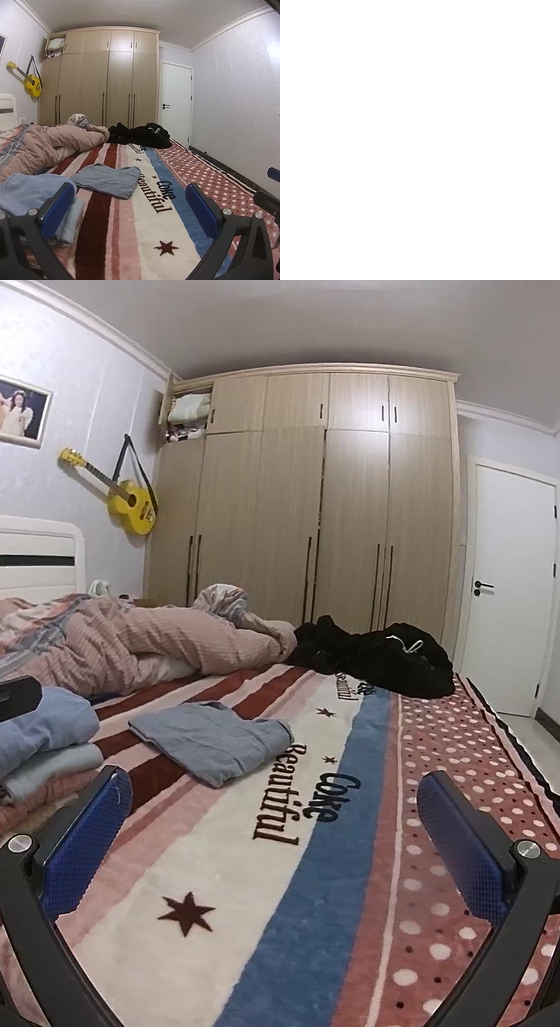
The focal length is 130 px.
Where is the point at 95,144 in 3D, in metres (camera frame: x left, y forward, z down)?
(0.359, 1.019, 0.034)

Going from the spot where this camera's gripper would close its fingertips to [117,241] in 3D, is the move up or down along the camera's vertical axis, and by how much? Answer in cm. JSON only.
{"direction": "down", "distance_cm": 20.5}

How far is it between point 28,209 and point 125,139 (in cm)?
105.4

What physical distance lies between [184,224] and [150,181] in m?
0.281

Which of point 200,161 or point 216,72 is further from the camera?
point 216,72

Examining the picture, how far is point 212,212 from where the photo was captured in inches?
2.75

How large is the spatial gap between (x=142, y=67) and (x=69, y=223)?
2282 mm

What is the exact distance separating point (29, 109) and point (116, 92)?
1502mm

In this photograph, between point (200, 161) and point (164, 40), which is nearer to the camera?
point (200, 161)

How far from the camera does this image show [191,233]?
26.8cm

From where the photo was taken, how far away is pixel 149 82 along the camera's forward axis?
2072mm

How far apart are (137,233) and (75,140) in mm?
729

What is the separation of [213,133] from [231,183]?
1988 mm

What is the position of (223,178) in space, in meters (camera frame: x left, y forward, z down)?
(-0.439, 0.565, 0.190)

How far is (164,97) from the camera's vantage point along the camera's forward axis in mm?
2735

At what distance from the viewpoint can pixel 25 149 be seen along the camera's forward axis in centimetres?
49.6

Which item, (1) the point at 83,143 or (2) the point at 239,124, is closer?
(1) the point at 83,143

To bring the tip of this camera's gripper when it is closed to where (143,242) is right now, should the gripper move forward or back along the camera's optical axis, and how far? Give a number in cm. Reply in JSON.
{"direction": "forward", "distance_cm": 11.9}

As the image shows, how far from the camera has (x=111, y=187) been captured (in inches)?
17.91

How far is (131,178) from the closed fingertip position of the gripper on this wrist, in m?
0.394

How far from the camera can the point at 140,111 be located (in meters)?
2.147

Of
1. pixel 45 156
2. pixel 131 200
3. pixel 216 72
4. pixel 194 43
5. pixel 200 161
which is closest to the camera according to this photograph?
pixel 131 200

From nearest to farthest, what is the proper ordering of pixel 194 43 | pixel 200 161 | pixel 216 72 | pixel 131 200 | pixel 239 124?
pixel 131 200 → pixel 200 161 → pixel 239 124 → pixel 216 72 → pixel 194 43

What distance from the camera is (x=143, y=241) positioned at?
25.3cm

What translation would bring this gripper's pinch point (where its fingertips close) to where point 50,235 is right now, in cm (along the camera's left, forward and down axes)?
(5.0, -7.3, 2.5)

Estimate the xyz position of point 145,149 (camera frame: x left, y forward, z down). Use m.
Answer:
(-0.042, 1.049, 0.073)

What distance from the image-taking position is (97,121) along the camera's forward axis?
2043 mm
